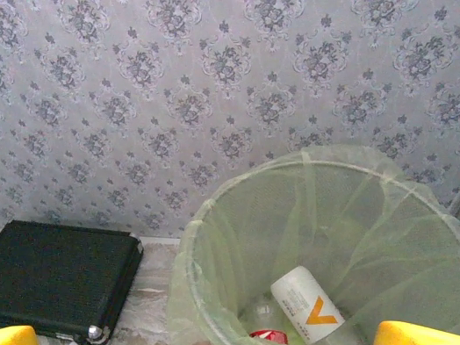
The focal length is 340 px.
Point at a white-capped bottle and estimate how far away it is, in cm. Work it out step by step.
Pixel: (331, 338)
Endpoints: (302, 337), (336, 309)
Apparent size = √((336 - 302)² + (337 - 309)²) = 44 px
Physical size ≈ 6.2 cm
Depth = focal length × physical size / apparent size = 340 × 6.2 / 44 = 47.9 cm
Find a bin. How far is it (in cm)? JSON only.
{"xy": [337, 211], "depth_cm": 42.8}
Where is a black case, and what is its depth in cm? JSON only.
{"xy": [58, 280], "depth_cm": 60.1}
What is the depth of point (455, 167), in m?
0.499
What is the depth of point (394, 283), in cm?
41.0
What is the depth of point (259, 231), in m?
0.442
